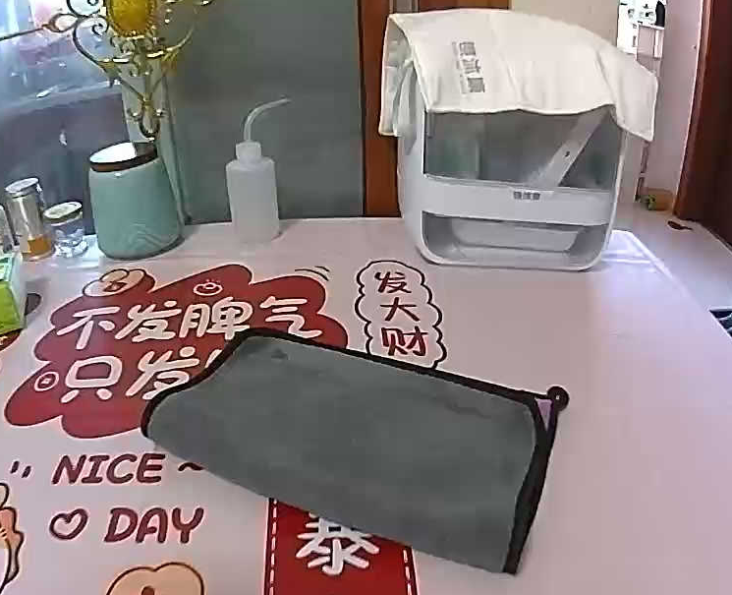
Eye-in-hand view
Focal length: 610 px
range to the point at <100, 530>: 37.3 cm
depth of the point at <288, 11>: 74.6 cm
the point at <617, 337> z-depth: 61.4 cm
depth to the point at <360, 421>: 47.0 cm
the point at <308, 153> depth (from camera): 85.3 cm
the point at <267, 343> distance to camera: 56.3 cm
